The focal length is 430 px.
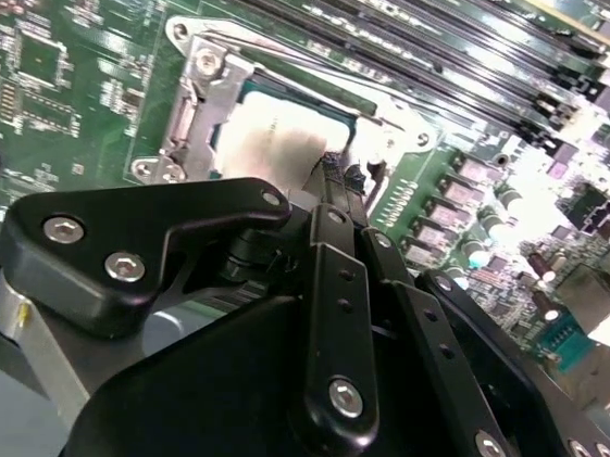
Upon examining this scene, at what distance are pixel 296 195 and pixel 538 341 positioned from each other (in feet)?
0.50

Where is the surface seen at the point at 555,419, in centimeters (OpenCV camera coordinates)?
(4.8, 3.7, 8.4)

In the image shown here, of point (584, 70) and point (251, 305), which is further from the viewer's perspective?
point (584, 70)

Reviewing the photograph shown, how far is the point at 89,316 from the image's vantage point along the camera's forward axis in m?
0.07

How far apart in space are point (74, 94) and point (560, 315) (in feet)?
0.74

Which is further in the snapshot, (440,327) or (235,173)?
(235,173)

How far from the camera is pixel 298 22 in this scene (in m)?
0.14

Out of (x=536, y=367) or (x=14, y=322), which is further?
(x=536, y=367)

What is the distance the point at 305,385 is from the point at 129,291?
31 mm

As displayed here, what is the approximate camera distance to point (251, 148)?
0.514 ft

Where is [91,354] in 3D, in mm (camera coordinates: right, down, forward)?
(-33, 20, 67)

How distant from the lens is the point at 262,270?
110 millimetres

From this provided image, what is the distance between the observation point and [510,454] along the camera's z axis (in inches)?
2.65

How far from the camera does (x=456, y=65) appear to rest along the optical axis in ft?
0.48

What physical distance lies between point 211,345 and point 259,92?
0.10 metres

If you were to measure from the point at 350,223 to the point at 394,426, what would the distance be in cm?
6.4

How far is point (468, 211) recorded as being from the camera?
0.17 meters

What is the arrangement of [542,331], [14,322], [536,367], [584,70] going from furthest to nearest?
[542,331] > [584,70] > [536,367] > [14,322]

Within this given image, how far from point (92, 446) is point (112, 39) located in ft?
0.46

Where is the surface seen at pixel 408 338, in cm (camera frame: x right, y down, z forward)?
(2.1, 2.2, 8.7)

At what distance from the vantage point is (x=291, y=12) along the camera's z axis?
0.452 ft

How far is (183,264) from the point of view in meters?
0.10

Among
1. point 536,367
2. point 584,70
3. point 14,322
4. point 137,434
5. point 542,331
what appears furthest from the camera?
point 542,331
